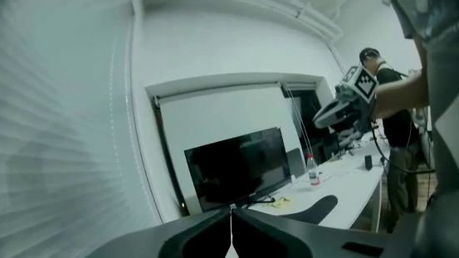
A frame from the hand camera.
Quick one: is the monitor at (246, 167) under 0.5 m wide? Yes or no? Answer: yes
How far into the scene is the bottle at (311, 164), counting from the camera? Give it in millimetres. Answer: I'd estimate 706 mm.
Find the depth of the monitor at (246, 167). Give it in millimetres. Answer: 728 mm or so.
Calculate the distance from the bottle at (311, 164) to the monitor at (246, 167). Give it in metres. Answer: Just about 0.412 m.
